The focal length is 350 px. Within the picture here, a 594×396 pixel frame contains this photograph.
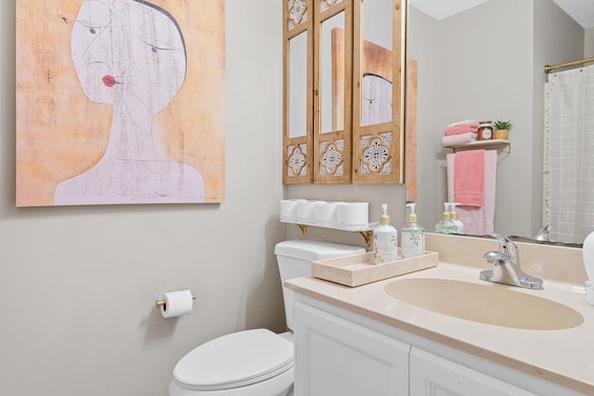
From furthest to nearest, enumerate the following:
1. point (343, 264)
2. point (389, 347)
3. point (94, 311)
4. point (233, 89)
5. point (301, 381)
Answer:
point (233, 89), point (94, 311), point (343, 264), point (301, 381), point (389, 347)

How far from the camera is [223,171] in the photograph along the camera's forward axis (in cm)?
170

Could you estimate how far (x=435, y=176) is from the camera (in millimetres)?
1334

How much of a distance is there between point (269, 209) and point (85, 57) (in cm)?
107

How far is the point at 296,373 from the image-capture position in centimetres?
103

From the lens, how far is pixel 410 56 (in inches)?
54.6

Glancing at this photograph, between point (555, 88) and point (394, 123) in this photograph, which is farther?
point (394, 123)

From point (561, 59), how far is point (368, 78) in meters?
0.68

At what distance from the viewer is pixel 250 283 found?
1843 mm

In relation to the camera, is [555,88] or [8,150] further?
[8,150]

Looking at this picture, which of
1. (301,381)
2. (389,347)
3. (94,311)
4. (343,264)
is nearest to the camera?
(389,347)

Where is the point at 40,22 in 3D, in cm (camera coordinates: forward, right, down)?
(126, -94, -64)

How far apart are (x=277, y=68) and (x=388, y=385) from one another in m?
1.65

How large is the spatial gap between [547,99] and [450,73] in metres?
0.34

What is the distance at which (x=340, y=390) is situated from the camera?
0.89m

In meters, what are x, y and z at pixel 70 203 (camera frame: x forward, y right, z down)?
(1.33, -0.87, 0.02)

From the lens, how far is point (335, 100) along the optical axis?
1.66 m

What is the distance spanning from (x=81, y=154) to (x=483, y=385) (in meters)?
1.48

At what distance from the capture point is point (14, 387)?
1259mm

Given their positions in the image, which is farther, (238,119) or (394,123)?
(238,119)

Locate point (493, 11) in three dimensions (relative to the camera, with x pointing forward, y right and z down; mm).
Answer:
(1198, 682, -649)

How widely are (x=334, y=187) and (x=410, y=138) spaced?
456 mm

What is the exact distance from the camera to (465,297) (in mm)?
1044
